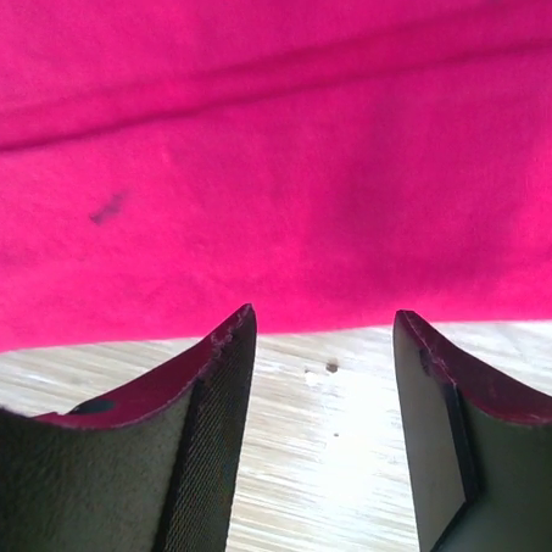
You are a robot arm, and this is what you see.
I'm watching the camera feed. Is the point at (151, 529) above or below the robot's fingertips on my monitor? below
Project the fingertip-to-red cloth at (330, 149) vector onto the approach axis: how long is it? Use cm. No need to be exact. ~5 cm
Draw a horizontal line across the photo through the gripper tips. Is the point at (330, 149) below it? no
